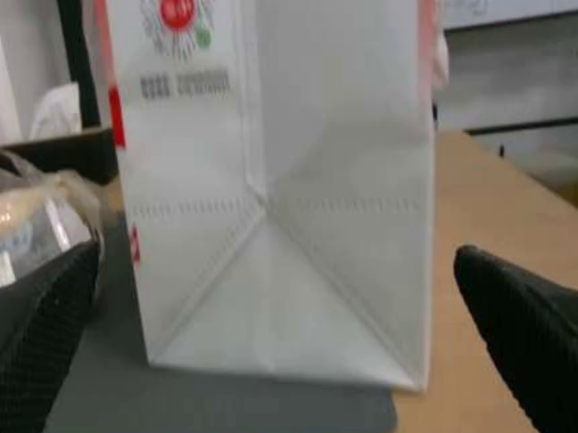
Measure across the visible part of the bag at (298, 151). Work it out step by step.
True span ≈ 18.8 cm
Edge pixels: (119, 151), (432, 151)
Span in pixels = 432 − 119 = 313 px
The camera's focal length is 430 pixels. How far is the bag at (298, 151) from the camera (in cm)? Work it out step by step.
Depth = focal length × true span / span in pixels = 430 × 18.8 / 313 = 25.8 cm
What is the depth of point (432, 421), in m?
0.238
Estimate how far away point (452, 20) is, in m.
2.333
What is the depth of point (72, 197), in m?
0.502
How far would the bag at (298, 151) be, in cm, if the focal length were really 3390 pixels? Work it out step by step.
Depth = focal length × true span / span in pixels = 3390 × 18.8 / 313 = 203.6 cm
